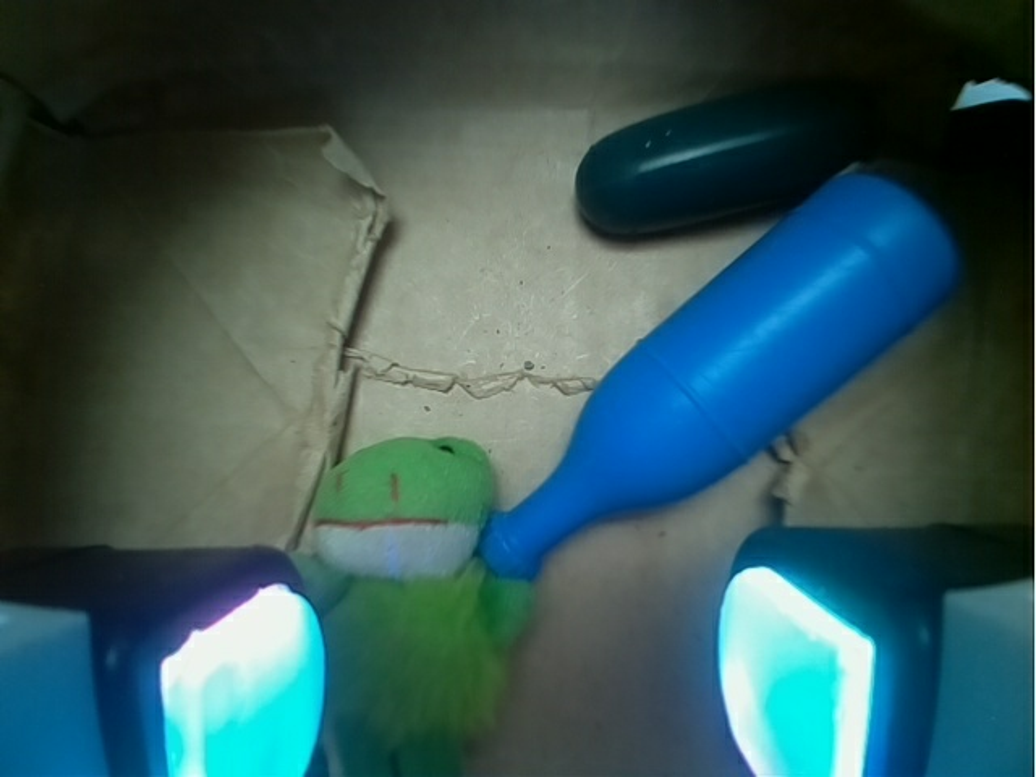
If I put my fingers on the left side of the blue bottle toy, from the camera's view, are they between the blue bottle toy and the green animal?
(1) yes
(2) no
(1) yes
Would it be false to say the blue bottle toy is to the right of the green animal from the camera's view?
(1) no
(2) yes
(1) no
